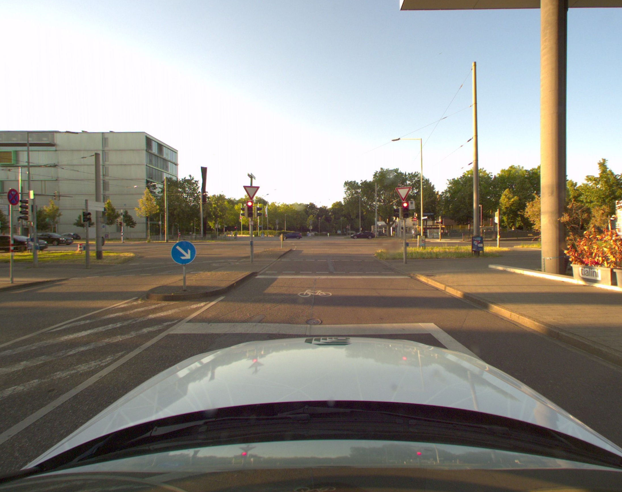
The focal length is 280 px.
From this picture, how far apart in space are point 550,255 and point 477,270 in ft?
7.32

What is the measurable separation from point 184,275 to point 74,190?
81.6 meters

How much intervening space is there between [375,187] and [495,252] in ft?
158

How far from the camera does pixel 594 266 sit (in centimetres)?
672

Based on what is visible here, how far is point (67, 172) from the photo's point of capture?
70.7 metres

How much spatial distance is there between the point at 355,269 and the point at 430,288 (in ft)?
15.6

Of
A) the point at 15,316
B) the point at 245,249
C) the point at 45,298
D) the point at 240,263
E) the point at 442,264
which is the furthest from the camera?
the point at 245,249

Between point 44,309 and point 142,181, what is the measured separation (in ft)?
246

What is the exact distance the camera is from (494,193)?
2361 inches

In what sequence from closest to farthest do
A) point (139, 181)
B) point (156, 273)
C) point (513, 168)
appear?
1. point (156, 273)
2. point (513, 168)
3. point (139, 181)

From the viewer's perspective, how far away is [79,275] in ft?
42.0

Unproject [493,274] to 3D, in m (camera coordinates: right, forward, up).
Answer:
(6.29, 9.24, -0.95)

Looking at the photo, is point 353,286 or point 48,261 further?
point 48,261

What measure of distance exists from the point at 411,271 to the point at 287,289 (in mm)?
6021

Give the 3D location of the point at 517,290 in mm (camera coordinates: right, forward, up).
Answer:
(5053, 6594, -1071)

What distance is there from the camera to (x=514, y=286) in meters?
7.05

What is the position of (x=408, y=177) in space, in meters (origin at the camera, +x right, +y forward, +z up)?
(24.12, 65.94, 16.54)

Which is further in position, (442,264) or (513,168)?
(513,168)

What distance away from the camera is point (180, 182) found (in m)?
72.3

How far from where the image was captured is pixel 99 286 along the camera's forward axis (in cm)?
943

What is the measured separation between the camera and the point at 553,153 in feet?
28.5

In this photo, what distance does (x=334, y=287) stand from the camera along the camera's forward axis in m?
8.10

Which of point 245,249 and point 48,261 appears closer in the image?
point 48,261
